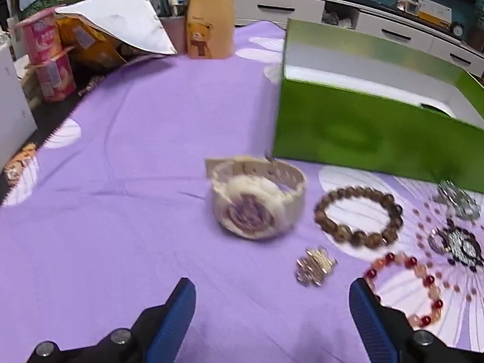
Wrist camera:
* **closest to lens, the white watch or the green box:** The white watch
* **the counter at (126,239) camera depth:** 17 cm
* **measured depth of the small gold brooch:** 16 cm
